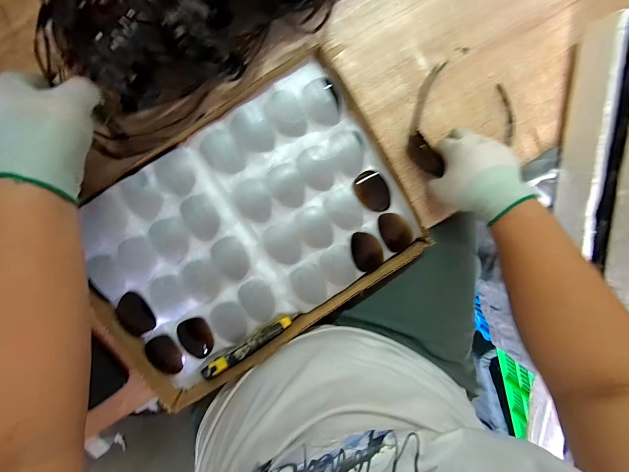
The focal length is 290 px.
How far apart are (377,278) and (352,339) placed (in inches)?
3.50

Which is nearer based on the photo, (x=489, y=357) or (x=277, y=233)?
(x=277, y=233)

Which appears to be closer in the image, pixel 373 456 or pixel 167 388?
pixel 373 456

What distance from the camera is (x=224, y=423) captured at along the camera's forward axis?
1.224 feet

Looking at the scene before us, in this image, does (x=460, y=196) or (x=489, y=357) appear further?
(x=489, y=357)

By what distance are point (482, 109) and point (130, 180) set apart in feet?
1.675

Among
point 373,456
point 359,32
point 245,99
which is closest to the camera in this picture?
point 373,456

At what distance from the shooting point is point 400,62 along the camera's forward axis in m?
0.420

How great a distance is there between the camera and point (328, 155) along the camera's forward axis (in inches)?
15.55

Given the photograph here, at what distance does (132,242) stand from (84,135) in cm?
15.2

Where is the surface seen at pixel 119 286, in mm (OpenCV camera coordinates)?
(-261, 68, 388)

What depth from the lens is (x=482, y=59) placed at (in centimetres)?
43.1

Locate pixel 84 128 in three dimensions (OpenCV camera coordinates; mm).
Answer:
(-220, -103, 277)

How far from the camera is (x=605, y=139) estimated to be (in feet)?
1.275

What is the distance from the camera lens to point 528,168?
0.449 m

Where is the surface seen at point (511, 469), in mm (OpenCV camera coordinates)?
(151, 179, 221)

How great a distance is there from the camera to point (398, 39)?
41.9cm

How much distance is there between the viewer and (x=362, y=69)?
0.415 meters

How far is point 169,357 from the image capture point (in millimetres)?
430

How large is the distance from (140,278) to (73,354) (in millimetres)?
162

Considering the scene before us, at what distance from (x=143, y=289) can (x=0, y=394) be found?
0.204m

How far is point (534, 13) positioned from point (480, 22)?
0.080 meters

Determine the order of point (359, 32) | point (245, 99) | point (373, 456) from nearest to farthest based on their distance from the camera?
point (373, 456) → point (245, 99) → point (359, 32)
